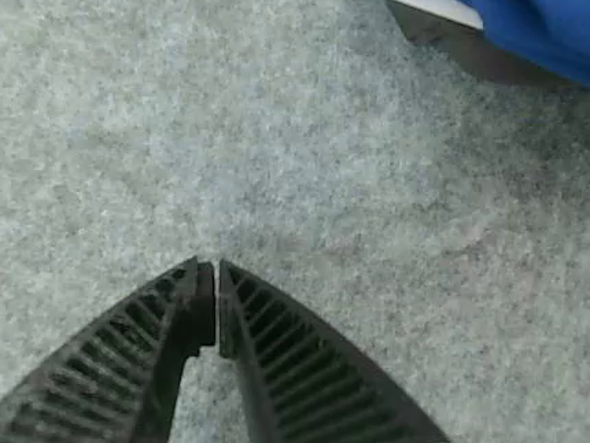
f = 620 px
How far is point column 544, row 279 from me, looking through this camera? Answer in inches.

I'd say 6 inches.

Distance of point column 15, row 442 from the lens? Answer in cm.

Estimated at 8 centimetres.

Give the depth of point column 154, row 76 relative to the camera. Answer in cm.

It's roughly 14 centimetres from the lens.

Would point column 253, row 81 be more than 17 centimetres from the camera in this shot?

no

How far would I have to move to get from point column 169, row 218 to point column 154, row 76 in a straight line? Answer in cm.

Just about 3 centimetres.

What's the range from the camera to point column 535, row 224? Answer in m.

0.15 metres, roughly.

